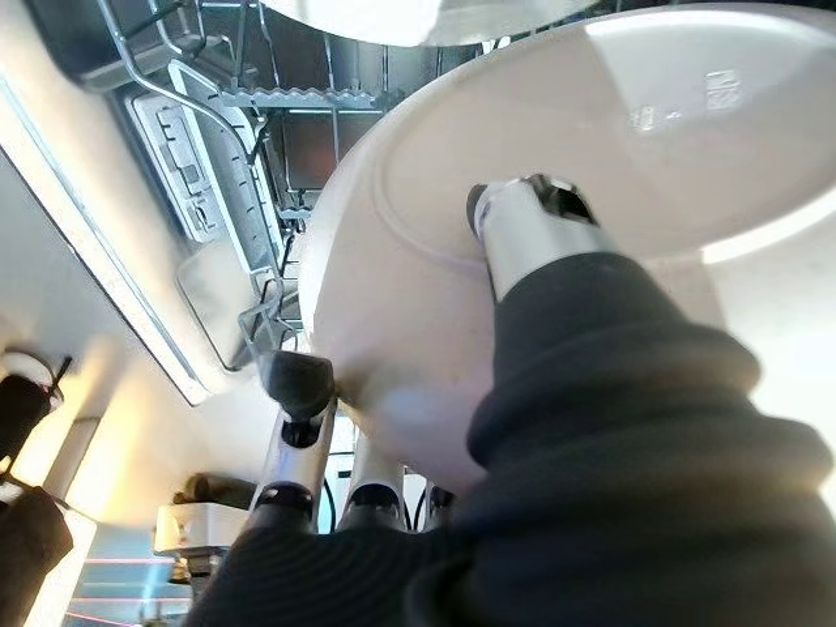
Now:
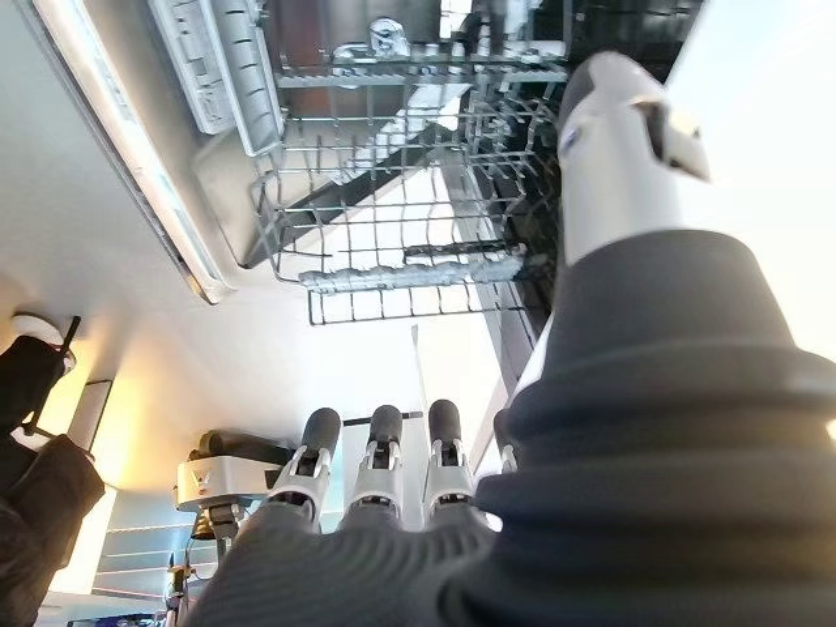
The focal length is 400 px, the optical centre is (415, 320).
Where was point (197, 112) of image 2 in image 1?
[186, 220]
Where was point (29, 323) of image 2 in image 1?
[19, 361]
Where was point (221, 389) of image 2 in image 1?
[212, 434]
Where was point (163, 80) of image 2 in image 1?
[145, 190]
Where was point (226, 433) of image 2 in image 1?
[214, 476]
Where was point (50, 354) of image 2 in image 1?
[36, 395]
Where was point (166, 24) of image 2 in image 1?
[150, 132]
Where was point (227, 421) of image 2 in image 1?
[217, 463]
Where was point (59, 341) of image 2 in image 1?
[48, 380]
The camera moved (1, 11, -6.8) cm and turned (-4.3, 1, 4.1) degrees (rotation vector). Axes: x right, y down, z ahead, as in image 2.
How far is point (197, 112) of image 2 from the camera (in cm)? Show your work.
Match in image 1: (186, 220)
Lens distortion: small
Without the rotation = (186, 220) rotated by (4.3, -1, -4.1) degrees = (164, 204)
Parallax in y = 204 - 112 = 92 px
Pixels from centre = 204 - 320 = -116 px
Depth = (focal length · move down - pixels from centre · move ahead) / parallax = (400 · 11 - (-116) · (-6.8)) / 92 = (4400 - 788.8) / 92 = 3611.2 / 92 = 39.3 cm
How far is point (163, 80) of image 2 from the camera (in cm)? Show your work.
Match in image 1: (145, 190)
Lens distortion: small
Without the rotation = (145, 190) rotated by (4.3, -1, -4.1) degrees = (117, 175)
Parallax in y = 175 - 80 = 95 px
Pixels from centre = 175 - 320 = -145 px
Depth = (focal length · move down - pixels from centre · move ahead) / parallax = (400 · 11 - (-145) · (-6.8)) / 95 = (4400 - 986) / 95 = 3414 / 95 = 35.9 cm
